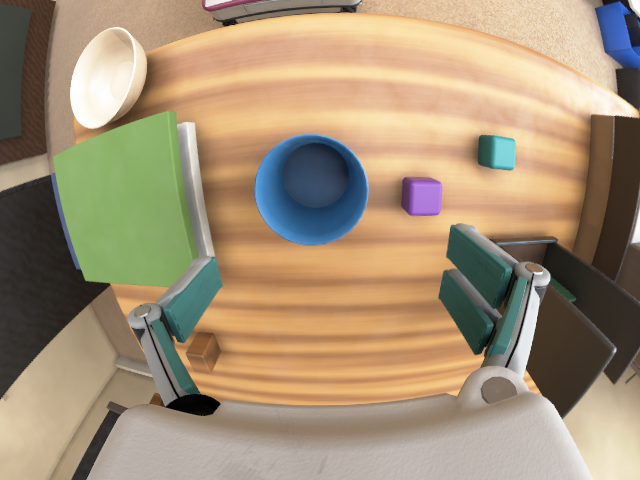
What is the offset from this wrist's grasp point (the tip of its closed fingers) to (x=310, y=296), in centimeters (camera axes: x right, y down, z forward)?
(-1.8, 5.4, 17.9)

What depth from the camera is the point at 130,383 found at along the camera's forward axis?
4.510 ft

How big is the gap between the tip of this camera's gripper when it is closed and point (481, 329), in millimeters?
77

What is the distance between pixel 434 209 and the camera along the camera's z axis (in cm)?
23.1

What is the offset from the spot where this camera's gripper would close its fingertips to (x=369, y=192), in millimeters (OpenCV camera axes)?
(45, -63, 130)

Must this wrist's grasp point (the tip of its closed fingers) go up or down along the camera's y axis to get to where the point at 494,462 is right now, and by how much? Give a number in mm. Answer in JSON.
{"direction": "down", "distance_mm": 16}

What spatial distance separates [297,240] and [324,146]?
106mm

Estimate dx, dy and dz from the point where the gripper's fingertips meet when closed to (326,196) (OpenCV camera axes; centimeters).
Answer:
(0.0, -5.9, 13.0)

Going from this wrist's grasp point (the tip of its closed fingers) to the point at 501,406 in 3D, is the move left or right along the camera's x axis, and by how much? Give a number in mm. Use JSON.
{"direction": "right", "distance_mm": 24}

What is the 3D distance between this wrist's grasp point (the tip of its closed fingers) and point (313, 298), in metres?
0.190

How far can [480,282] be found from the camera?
0.091 m

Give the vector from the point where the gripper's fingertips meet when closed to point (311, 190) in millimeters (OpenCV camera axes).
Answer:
(-15, -64, 128)

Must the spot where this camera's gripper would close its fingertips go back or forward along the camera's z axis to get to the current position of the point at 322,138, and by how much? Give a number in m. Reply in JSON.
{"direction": "forward", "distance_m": 0.033}

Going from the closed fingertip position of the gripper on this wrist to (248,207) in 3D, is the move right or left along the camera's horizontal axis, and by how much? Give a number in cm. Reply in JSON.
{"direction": "left", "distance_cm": 8.3}

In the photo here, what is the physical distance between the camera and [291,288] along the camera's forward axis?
305 mm

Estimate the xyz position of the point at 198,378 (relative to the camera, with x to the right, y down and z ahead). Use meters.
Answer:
(-0.223, 0.254, 0.391)

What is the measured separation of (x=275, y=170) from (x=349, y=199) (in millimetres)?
69

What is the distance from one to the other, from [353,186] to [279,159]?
0.068 metres

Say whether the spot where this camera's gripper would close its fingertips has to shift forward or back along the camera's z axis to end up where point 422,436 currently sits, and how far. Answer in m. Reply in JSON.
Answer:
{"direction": "back", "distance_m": 0.102}

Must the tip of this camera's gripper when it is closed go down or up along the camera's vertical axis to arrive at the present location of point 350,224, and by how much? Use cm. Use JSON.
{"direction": "up", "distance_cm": 2.6}
